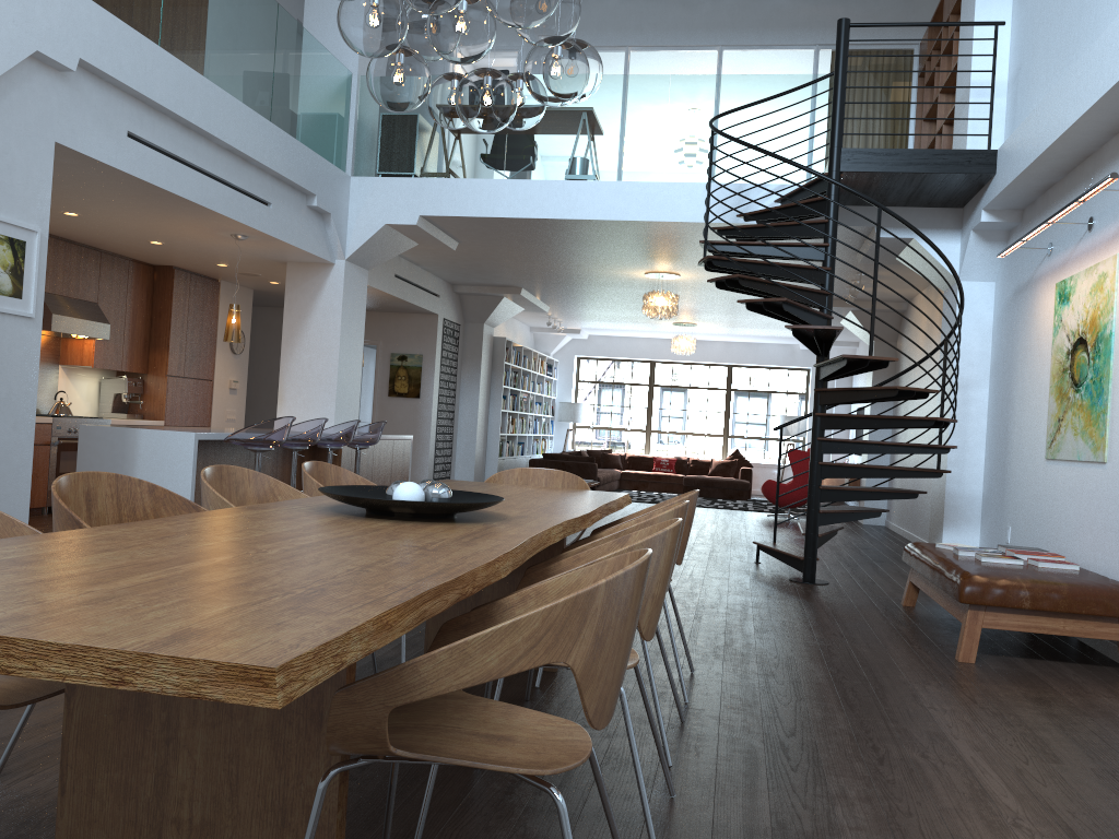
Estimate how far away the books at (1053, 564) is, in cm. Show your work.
Endpoints: (1027, 561), (1079, 567)
Actual size ≈ 29.8 cm
Apparent size = √((1079 − 1027)² + (567 − 561)²) = 52 px
Focal length ≈ 970 px
Depth = focal length × actual size / apparent size = 970 × 29.8 / 52 = 555.9 cm
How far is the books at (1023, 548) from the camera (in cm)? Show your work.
Endpoints: (997, 549), (1050, 552)
Actual size ≈ 33.5 cm
Apparent size = √((1050 − 997)² + (552 − 549)²) = 53 px
Depth = focal length × actual size / apparent size = 970 × 33.5 / 53 = 613.1 cm
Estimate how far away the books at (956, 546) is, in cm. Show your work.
Endpoints: (935, 545), (977, 548)
Actual size ≈ 26.9 cm
Apparent size = √((977 − 935)² + (548 − 545)²) = 42 px
Depth = focal length × actual size / apparent size = 970 × 26.9 / 42 = 621.3 cm
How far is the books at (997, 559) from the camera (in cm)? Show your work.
Endpoints: (975, 558), (1025, 562)
Actual size ≈ 28.4 cm
Apparent size = √((1025 − 975)² + (562 − 558)²) = 50 px
Depth = focal length × actual size / apparent size = 970 × 28.4 / 50 = 551.0 cm
